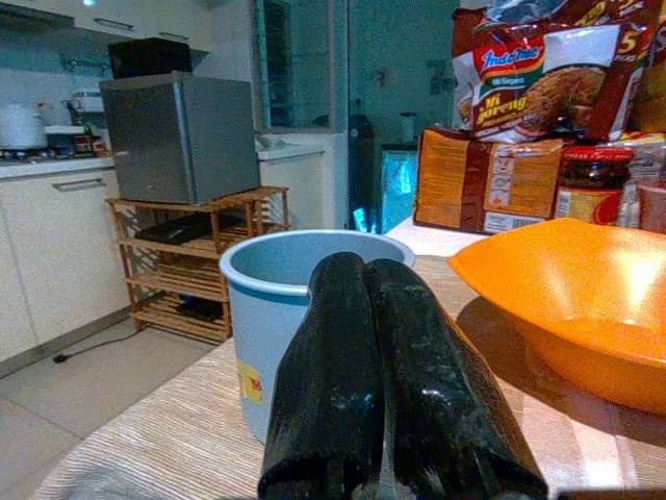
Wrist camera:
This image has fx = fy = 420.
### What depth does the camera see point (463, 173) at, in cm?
49.2

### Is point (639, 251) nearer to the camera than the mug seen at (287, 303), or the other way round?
mug seen at (287, 303)

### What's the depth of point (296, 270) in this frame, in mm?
224

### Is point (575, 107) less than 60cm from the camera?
Yes.

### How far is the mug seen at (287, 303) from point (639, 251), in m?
0.255

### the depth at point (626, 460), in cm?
17.1

